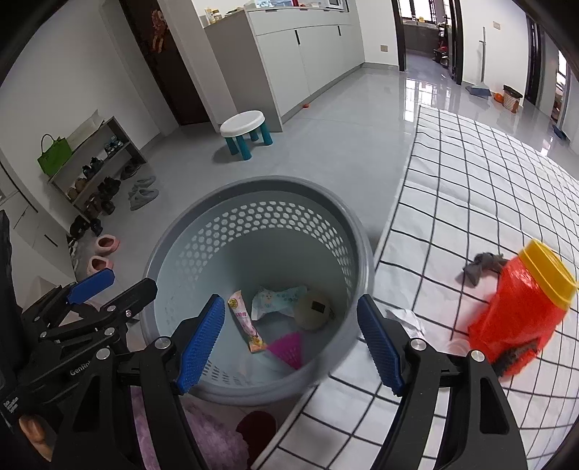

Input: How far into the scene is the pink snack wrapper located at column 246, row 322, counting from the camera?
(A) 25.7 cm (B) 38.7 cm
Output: B
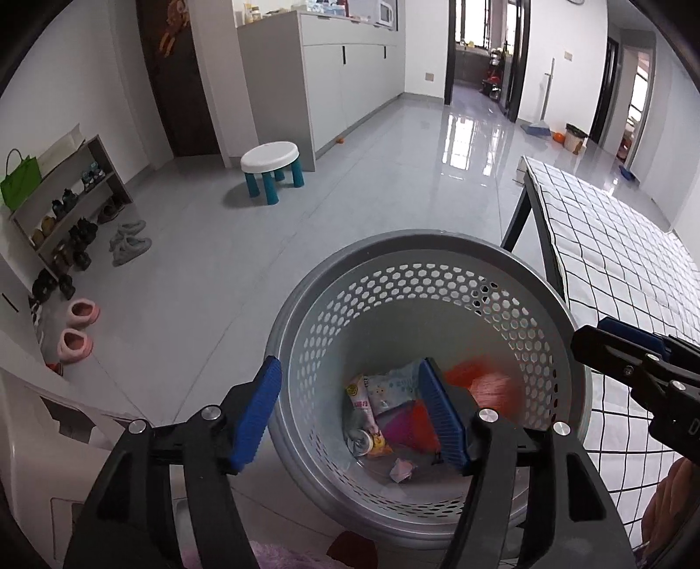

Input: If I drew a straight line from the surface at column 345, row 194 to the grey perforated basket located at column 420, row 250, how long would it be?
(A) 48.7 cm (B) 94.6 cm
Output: B
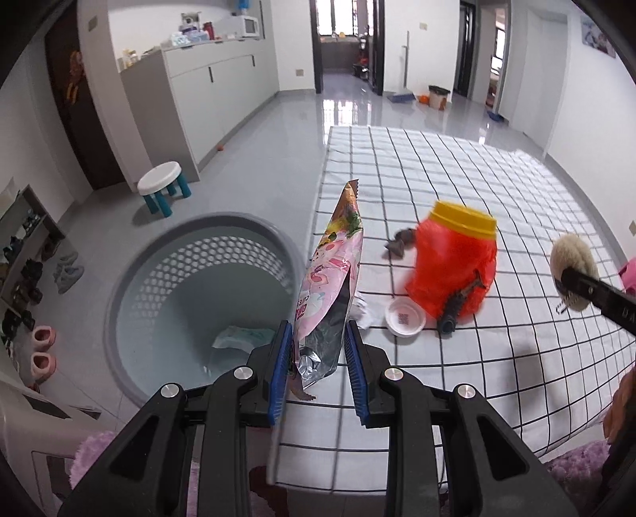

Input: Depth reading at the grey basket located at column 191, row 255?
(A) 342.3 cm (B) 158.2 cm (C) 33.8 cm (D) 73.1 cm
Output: C
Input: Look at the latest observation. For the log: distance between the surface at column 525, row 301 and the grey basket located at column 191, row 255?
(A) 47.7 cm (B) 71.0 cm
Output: A
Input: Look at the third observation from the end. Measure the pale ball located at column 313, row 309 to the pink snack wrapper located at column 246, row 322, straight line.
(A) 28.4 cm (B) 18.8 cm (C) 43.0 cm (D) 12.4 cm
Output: D
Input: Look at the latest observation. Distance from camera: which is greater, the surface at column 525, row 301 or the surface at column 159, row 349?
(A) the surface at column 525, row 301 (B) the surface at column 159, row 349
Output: B
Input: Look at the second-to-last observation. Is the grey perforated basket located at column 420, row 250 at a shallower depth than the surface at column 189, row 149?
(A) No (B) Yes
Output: B
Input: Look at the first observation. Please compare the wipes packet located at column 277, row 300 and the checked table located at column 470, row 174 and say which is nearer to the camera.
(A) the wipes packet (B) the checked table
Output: B
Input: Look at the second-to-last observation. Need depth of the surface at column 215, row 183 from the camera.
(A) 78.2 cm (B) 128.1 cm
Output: B
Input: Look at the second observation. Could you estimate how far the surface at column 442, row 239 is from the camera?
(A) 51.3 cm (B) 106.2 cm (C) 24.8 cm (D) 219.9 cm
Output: C
